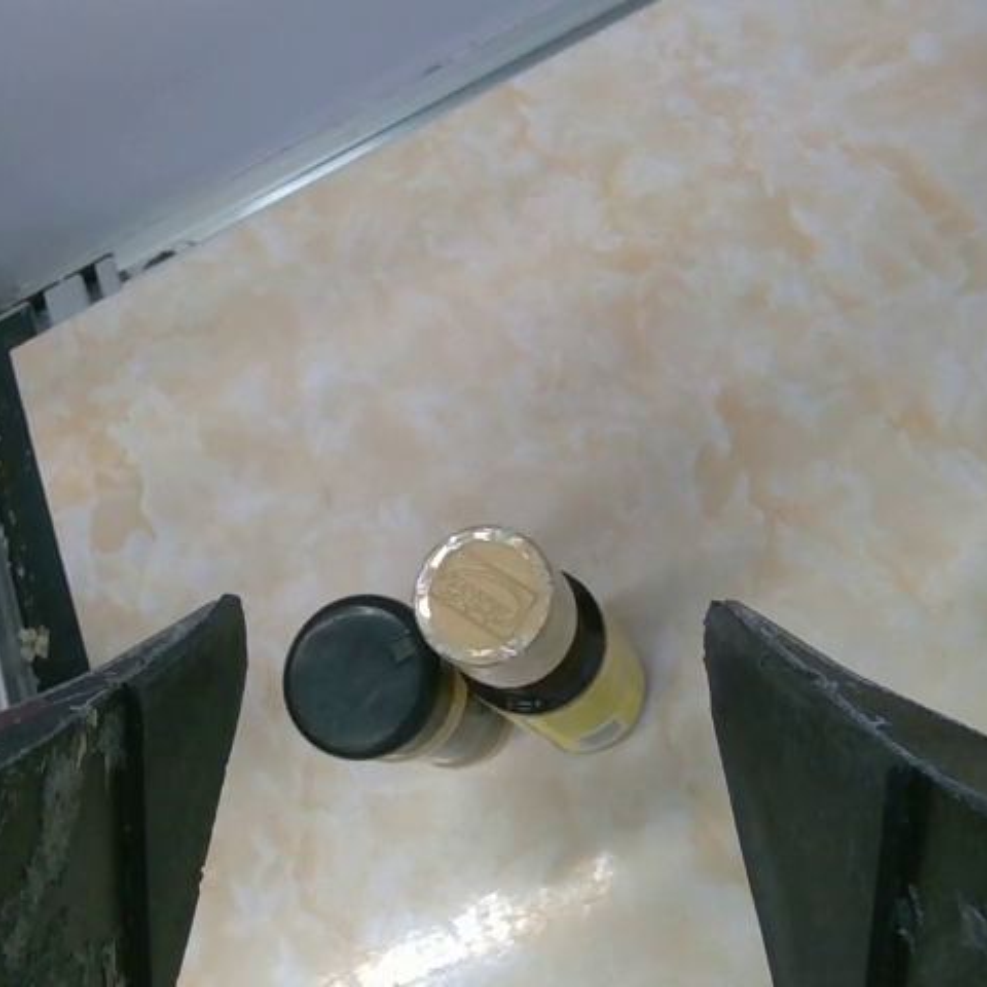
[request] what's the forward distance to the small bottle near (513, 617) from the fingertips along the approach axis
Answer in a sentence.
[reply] The approach-axis offset between the TCP and the small bottle near (513, 617) is 1 cm.
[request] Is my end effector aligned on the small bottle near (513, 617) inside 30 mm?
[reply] Yes.
